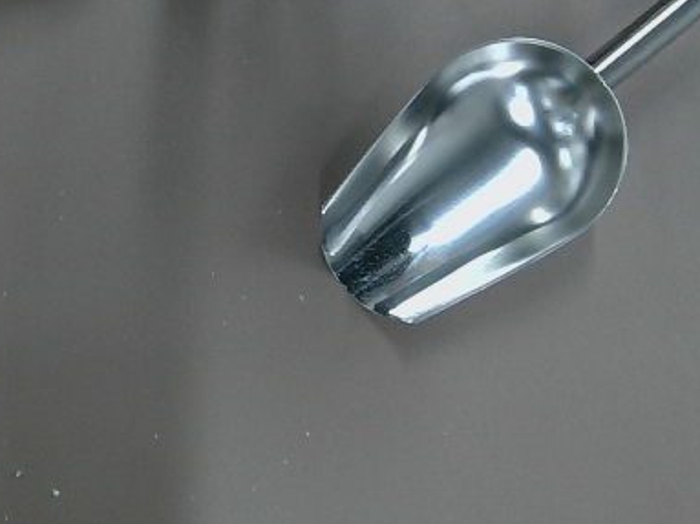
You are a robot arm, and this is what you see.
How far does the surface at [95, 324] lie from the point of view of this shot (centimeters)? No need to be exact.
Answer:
40 cm, roughly.
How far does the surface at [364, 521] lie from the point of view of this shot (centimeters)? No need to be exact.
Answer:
40 cm, roughly.
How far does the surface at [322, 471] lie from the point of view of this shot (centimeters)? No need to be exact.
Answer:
40 cm, roughly.
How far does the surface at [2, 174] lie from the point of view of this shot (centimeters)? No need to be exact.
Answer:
40 cm, roughly.
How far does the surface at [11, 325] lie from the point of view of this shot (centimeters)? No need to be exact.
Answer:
39 cm, roughly.
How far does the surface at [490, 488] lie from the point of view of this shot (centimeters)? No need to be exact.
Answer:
41 cm, roughly.
